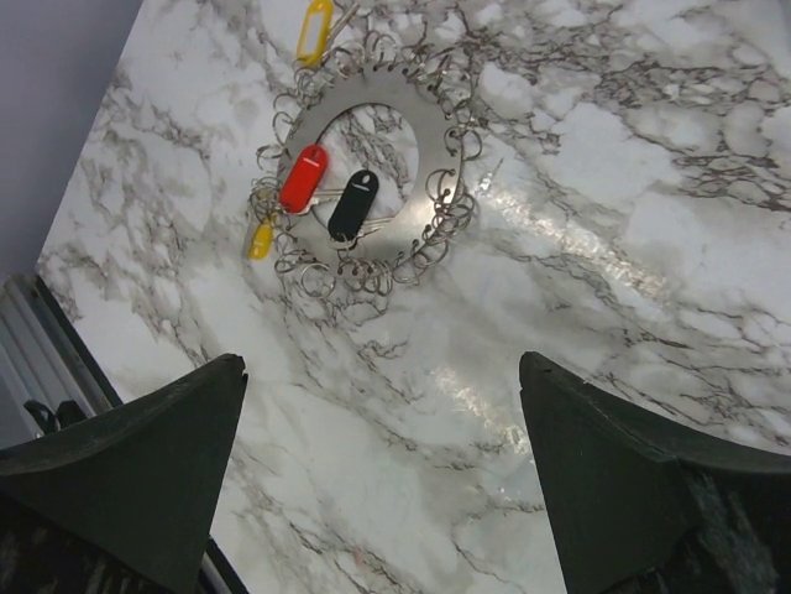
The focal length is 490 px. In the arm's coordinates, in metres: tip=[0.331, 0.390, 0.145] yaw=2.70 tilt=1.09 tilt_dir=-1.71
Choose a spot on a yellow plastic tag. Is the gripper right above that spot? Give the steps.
Yellow plastic tag: pixel (314, 34)
Going straight down, the gripper lands at: (506, 363)
Gap right in the picture ~ -0.123 m
Gap up in the picture ~ 0.230 m
Picture right, in the arm's axes = (cos(yaw), sin(yaw)) = (cos(2.70), sin(2.70)) = (-0.904, 0.427)
Picture up, in the arm's axes = (-sin(yaw), cos(yaw)) = (-0.427, -0.904)
Move = gap right * picture right + gap up * picture up = -0.123 * (-0.904, 0.427) + 0.230 * (-0.427, -0.904) = (0.013, -0.260) m
Target = tip + move = (0.331, 0.390) + (0.013, -0.260) = (0.344, 0.130) m
Length of the move = sqrt(0.013**2 + (-0.260)**2) = 0.260 m
Lined up (within 0.02 m)? 0.260 >= 0.02, so no
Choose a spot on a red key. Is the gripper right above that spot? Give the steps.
Red key: pixel (305, 173)
Going straight down, the gripper lands at: (506, 363)
Gap right in the picture ~ -0.126 m
Gap up in the picture ~ 0.127 m
Picture right, in the arm's axes = (cos(yaw), sin(yaw)) = (cos(2.70), sin(2.70)) = (-0.904, 0.427)
Picture up, in the arm's axes = (-sin(yaw), cos(yaw)) = (-0.427, -0.904)
Move = gap right * picture right + gap up * picture up = -0.126 * (-0.904, 0.427) + 0.127 * (-0.427, -0.904) = (0.060, -0.169) m
Target = tip + move = (0.331, 0.390) + (0.060, -0.169) = (0.391, 0.221) m
Length of the move = sqrt(0.060**2 + (-0.169)**2) = 0.179 m
Lined up (within 0.02 m)? 0.179 >= 0.02, so no
